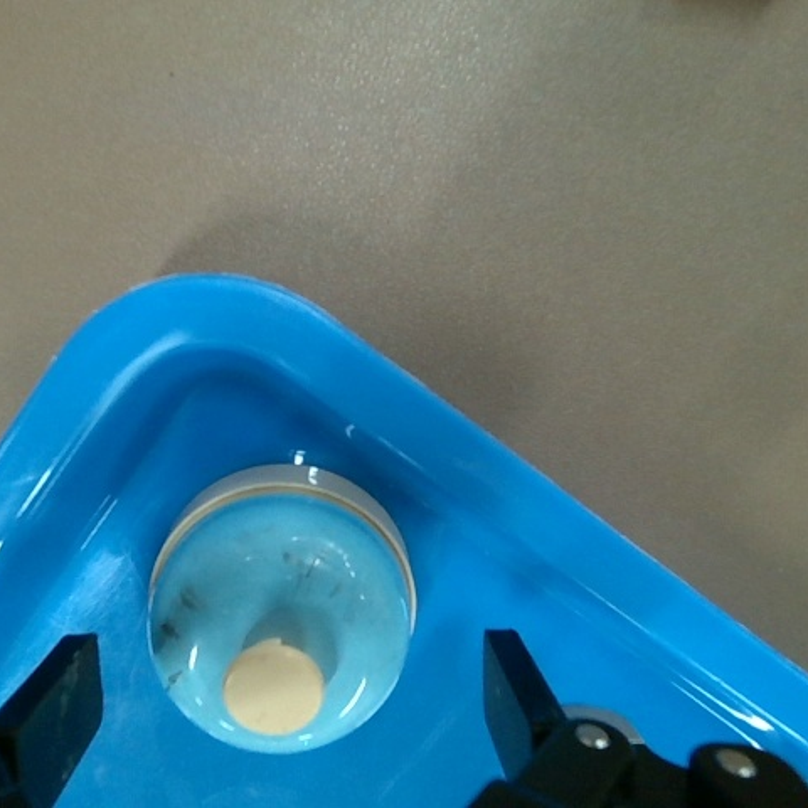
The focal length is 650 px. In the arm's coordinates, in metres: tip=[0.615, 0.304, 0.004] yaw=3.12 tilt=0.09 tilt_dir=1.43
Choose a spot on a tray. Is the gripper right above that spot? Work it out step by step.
Tray: pixel (44, 489)
Where the gripper would land: (290, 643)
Gap right in the picture ≈ -0.045 m
Gap up in the picture ≈ 0.051 m
Picture right, in the arm's axes = (cos(yaw), sin(yaw)) = (cos(3.12), sin(3.12)) = (-1.000, 0.022)
Picture up, in the arm's axes = (-sin(yaw), cos(yaw)) = (-0.022, -1.000)
Move = gap right * picture right + gap up * picture up = -0.045 * (-1.000, 0.022) + 0.051 * (-0.022, -1.000) = (0.044, -0.052) m
Target = tip + move = (0.615, 0.304) + (0.044, -0.052) = (0.659, 0.252) m
Length of the move = sqrt(0.044^2 + (-0.052)^2) = 0.068 m
Lined up (within 0.02 m)? 0.068 >= 0.02, so no
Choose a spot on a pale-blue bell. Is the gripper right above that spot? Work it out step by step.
Pale-blue bell: pixel (281, 610)
Where the gripper would land: (290, 643)
Gap right in the picture ≈ 0.000 m
Gap up in the picture ≈ 0.026 m
Picture right, in the arm's axes = (cos(yaw), sin(yaw)) = (cos(3.12), sin(3.12)) = (-1.000, 0.022)
Picture up, in the arm's axes = (-sin(yaw), cos(yaw)) = (-0.022, -1.000)
Move = gap right * picture right + gap up * picture up = 0.000 * (-1.000, 0.022) + 0.026 * (-0.022, -1.000) = (-0.001, -0.026) m
Target = tip + move = (0.615, 0.304) + (-0.001, -0.026) = (0.614, 0.278) m
Length of the move = sqrt((-0.001)^2 + (-0.026)^2) = 0.026 m
Lined up (within 0.02 m)? 0.026 >= 0.02, so no
